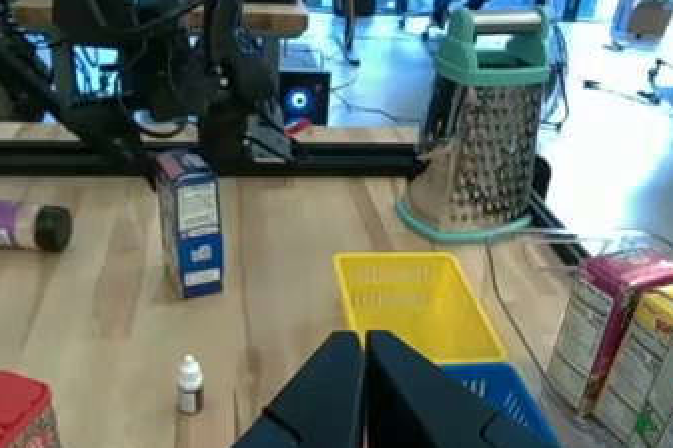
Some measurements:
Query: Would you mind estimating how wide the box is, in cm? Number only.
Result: 5.2
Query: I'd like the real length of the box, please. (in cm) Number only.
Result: 13.7
